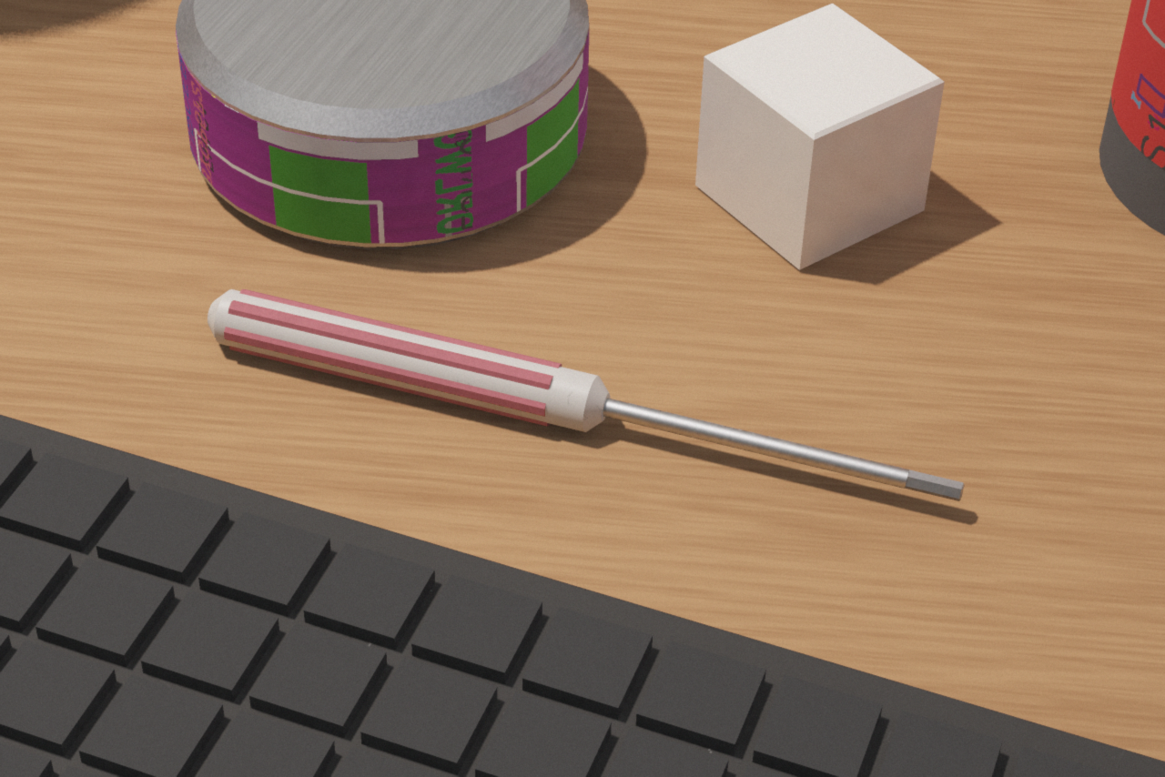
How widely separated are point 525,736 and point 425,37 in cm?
16.5

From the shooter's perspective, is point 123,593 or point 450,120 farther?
point 450,120

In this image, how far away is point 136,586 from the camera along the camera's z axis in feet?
1.182

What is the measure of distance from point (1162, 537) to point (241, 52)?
200mm

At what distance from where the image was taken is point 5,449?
15.06 inches

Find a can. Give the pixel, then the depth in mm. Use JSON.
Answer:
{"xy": [384, 112], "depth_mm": 427}

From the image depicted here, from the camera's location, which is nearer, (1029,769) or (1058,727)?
(1029,769)

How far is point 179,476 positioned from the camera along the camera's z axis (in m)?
0.383

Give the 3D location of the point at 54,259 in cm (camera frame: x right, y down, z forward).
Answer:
(-10.6, -2.6, 44.7)

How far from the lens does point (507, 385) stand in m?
0.408

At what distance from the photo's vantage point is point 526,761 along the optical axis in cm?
33.6

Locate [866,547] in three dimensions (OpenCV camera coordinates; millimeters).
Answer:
(50, 28, 393)

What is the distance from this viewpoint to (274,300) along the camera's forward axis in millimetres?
422

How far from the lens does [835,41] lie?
1.473ft

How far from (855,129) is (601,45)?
0.307 feet

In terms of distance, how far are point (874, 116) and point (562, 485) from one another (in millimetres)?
98

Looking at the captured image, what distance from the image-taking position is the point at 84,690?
34.4 centimetres

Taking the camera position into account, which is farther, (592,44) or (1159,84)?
(592,44)
